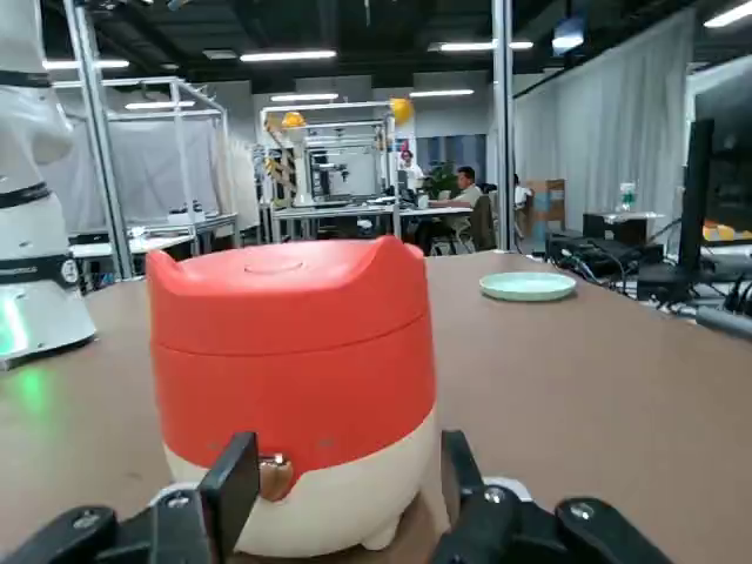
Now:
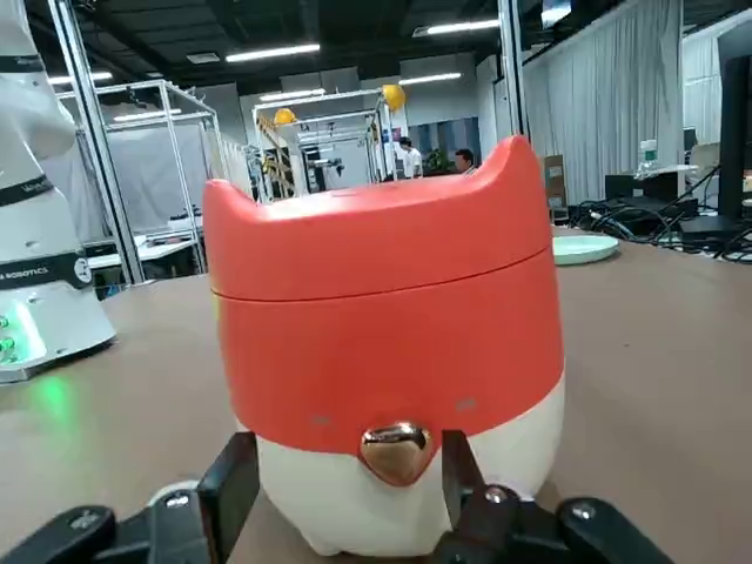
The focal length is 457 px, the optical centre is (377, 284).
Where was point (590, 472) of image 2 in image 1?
hidden
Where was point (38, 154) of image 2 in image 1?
[39, 161]
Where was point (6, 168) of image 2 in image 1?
[9, 175]
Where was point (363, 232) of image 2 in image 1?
[250, 309]
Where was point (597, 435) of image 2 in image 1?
[482, 469]
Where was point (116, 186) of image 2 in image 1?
[115, 182]
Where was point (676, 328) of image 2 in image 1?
[590, 376]
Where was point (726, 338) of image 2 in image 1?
[628, 390]
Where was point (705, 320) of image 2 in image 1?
[619, 370]
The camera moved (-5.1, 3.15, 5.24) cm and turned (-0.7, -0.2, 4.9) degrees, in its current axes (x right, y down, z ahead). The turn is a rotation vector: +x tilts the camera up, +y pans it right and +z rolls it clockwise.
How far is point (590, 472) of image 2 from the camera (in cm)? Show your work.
In image 1: hidden, so can't triangulate
Depth ~ 26.4 cm
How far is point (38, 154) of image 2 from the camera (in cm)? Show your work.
In image 1: (39, 161)
Lens distortion: small
With the camera's turn undone = (39, 161) rotated by (0.7, 0.2, -4.9) degrees = (31, 185)
Shift in y = 185 - 154 = 31 px
Pixels from centre = 185 - 284 = -99 px
Depth = (focal length * move down - pixels from centre * move ahead) / shift = (457 * 3.15 - (-99) * 5.24) / 31 = (1439.55 - (-518.76)) / 31 = 1958.31 / 31 = 63.2 cm
